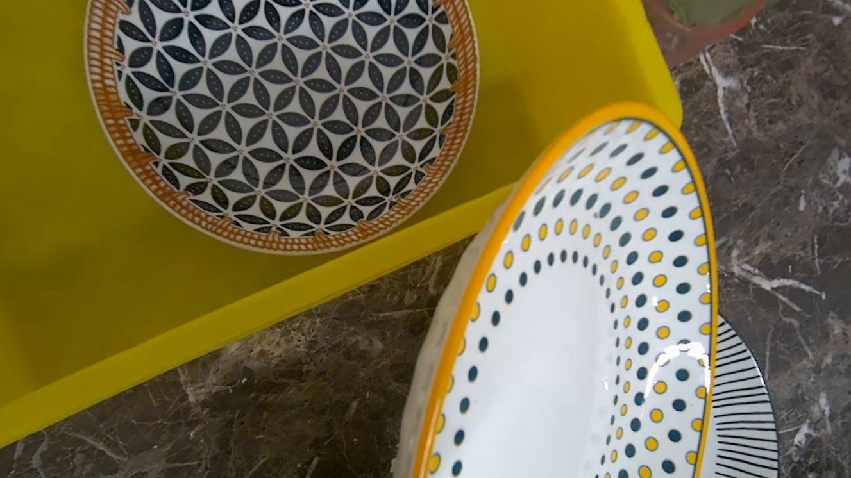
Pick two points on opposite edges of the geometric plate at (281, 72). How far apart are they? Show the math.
True size ≈ 19.9 cm
Edge pixels: (88, 73), (477, 73)
Apparent size = 477 − 88 = 389 px
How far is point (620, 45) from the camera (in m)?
0.206
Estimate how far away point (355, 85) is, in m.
0.262
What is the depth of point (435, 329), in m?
0.097
